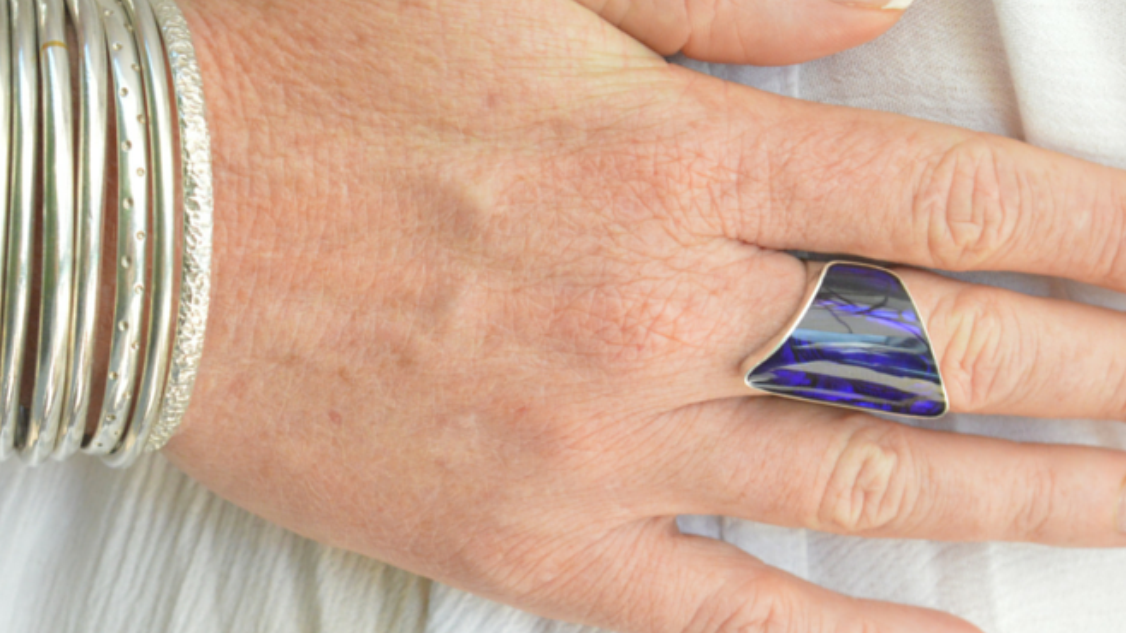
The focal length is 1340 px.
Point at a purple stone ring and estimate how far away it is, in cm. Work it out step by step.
Location: (854, 348)
Endpoints: (774, 339), (935, 360)
Apparent size = √((935 - 774)² + (360 - 339)²) = 162 px
Real size ≈ 2.3 cm
Distance = focal length · real size / apparent size = 1340 · 2.3 / 162 = 19.0 cm
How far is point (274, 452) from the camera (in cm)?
19.8
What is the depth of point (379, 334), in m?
0.19
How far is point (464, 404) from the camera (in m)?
0.20
